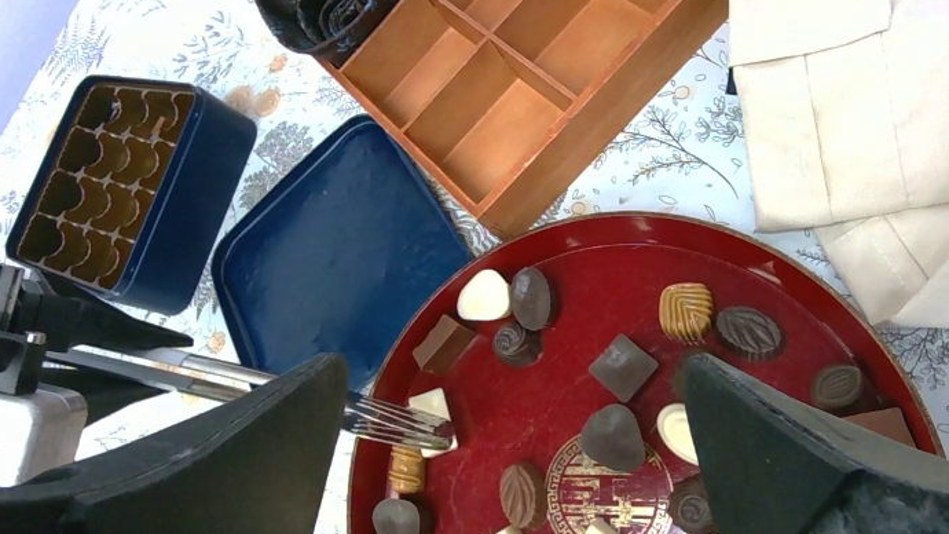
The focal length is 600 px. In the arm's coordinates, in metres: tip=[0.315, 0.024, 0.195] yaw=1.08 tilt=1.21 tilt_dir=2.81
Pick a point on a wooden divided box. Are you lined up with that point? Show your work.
Wooden divided box: at (509, 114)
Spot straight below the gripper: (654, 426)
Error right in the image ~ -0.084 m
Error up in the image ~ 0.209 m
Image right, in the arm's axes = (cos(yaw), sin(yaw)) = (cos(1.08), sin(1.08)) = (0.471, 0.882)
Image up, in the arm's axes = (-sin(yaw), cos(yaw)) = (-0.882, 0.471)
Move = error right * image right + error up * image up = -0.084 * (0.471, 0.882) + 0.209 * (-0.882, 0.471) = (-0.224, 0.024) m
Goal = tip + move = (0.315, 0.024) + (-0.224, 0.024) = (0.091, 0.048) m
Distance to move = sqrt((-0.224)**2 + 0.024**2) = 0.225 m
Lined up (within 0.02 m)? 0.225 >= 0.02, so no
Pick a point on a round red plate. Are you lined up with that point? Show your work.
Round red plate: at (611, 256)
Spot straight below the gripper: (654, 426)
Error right in the image ~ -0.019 m
Error up in the image ~ 0.097 m
Image right, in the arm's axes = (cos(yaw), sin(yaw)) = (cos(1.08), sin(1.08)) = (0.471, 0.882)
Image up, in the arm's axes = (-sin(yaw), cos(yaw)) = (-0.882, 0.471)
Move = error right * image right + error up * image up = -0.019 * (0.471, 0.882) + 0.097 * (-0.882, 0.471) = (-0.095, 0.029) m
Goal = tip + move = (0.315, 0.024) + (-0.095, 0.029) = (0.220, 0.053) m
Distance to move = sqrt((-0.095)**2 + 0.029**2) = 0.099 m
Lined up (within 0.02 m)? 0.099 >= 0.02, so no
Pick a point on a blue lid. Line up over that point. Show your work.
Blue lid: at (343, 249)
Spot straight below the gripper: (654, 426)
Error right in the image ~ -0.219 m
Error up in the image ~ 0.135 m
Image right, in the arm's axes = (cos(yaw), sin(yaw)) = (cos(1.08), sin(1.08)) = (0.471, 0.882)
Image up, in the arm's axes = (-sin(yaw), cos(yaw)) = (-0.882, 0.471)
Move = error right * image right + error up * image up = -0.219 * (0.471, 0.882) + 0.135 * (-0.882, 0.471) = (-0.222, -0.130) m
Goal = tip + move = (0.315, 0.024) + (-0.222, -0.130) = (0.093, -0.106) m
Distance to move = sqrt((-0.222)**2 + (-0.130)**2) = 0.257 m
Lined up before the move (within 0.02 m)? 0.257 >= 0.02, so no
